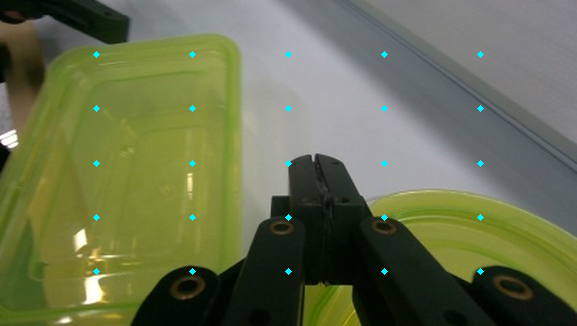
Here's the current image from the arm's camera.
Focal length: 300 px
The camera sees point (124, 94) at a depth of 22.4 cm.
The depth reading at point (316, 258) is 8.0 cm.
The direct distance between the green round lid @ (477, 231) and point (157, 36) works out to 27.5 cm.
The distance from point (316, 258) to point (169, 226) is 12.0 cm.
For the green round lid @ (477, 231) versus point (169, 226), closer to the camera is the green round lid @ (477, 231).
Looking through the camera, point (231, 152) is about 18.7 cm away.
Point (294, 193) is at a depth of 8.5 cm.
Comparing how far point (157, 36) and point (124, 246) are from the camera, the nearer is point (124, 246).
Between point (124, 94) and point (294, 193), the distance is 19.8 cm.
